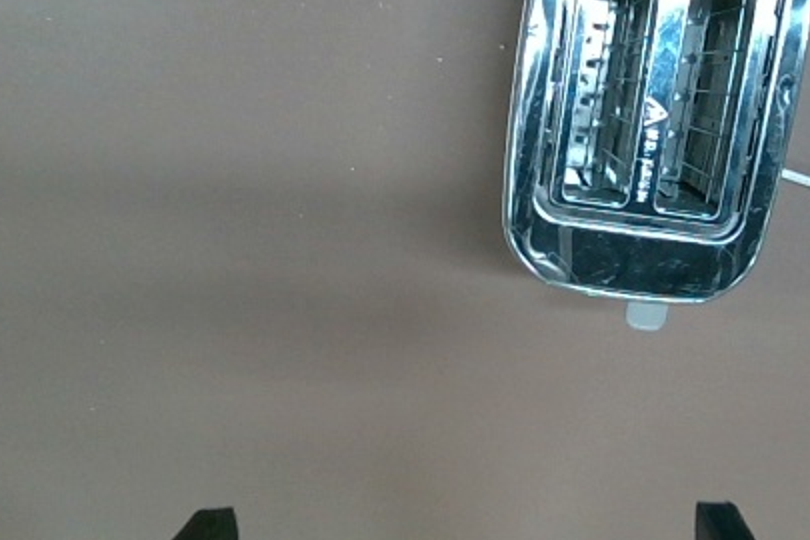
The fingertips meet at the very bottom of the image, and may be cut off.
Question: is the gripper right of the toaster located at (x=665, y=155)
Answer yes or no.
Answer: no

Question: How far is it, along the gripper's heading, from the fingertips to the toaster? Answer in centimetres. Round it. Don't use digits.
Answer: twenty-eight centimetres

